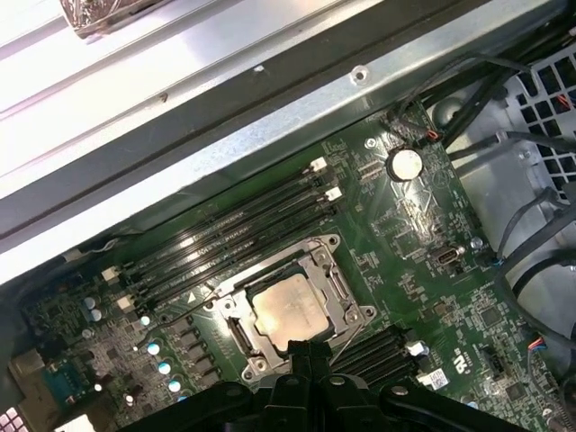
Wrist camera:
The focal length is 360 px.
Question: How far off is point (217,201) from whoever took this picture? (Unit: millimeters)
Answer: roughly 240 mm

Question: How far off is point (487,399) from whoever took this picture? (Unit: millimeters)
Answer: roughly 255 mm

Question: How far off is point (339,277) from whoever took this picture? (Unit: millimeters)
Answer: roughly 240 mm

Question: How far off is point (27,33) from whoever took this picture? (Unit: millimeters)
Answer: roughly 254 mm

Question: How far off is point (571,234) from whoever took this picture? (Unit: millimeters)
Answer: roughly 258 mm

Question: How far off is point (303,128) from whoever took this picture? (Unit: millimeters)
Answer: roughly 93 mm

